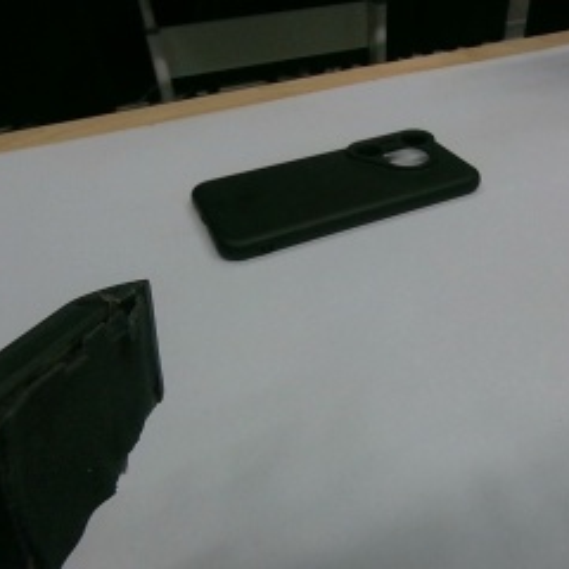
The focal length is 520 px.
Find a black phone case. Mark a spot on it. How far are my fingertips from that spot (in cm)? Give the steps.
Where the fingertips would meet: at (406, 319), depth ≈ 11.4 cm
Black phone case: at (269, 207), depth ≈ 28.8 cm
Ahead = object depth - fingertip depth = 28.8 - 11.4 = 17.4 cm
Right of the fingertips ≈ -6.2 cm
Down from the fingertips ≈ -5.1 cm
Total distance = √(ahead² + right² + down²) = √(17.4² + (-6.2)² + (-5.1)²) = 19.2 cm
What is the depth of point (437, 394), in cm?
20.0
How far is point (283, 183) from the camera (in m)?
0.31
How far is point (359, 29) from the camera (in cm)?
180.9
